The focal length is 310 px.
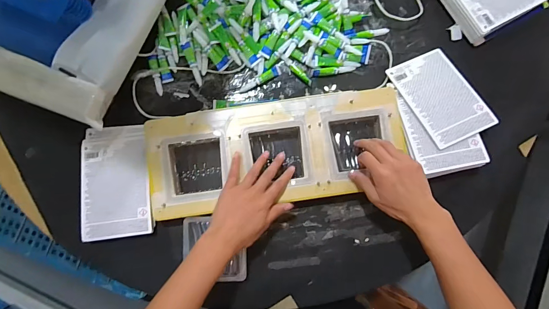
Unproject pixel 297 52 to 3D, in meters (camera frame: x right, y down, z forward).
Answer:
(0.041, -0.185, 0.560)

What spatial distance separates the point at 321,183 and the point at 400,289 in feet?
3.074

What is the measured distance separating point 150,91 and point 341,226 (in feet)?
1.360

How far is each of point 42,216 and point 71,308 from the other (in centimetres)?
36.5

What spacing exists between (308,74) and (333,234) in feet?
0.945

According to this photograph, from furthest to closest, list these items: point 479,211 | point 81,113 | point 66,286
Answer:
point 66,286 → point 479,211 → point 81,113

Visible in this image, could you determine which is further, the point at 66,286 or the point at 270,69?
the point at 66,286

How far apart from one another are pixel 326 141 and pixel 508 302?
313 mm

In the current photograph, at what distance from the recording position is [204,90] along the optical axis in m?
0.563

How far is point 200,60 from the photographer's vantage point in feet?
1.825

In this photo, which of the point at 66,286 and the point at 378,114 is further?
the point at 66,286

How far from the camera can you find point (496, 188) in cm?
55.7

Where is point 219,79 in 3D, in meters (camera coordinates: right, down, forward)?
(-0.101, -0.137, 0.564)

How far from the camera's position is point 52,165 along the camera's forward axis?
551 millimetres

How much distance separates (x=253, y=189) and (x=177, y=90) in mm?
238

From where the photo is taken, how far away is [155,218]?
19.81 inches

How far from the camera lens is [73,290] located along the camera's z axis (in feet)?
2.688

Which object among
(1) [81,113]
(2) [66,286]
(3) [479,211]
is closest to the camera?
(1) [81,113]

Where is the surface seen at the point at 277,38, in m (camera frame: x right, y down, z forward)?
(0.005, -0.204, 0.545)

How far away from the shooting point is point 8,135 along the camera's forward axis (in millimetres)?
550

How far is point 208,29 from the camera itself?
554 millimetres

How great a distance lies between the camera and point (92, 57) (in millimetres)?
485

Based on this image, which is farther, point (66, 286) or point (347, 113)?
point (66, 286)
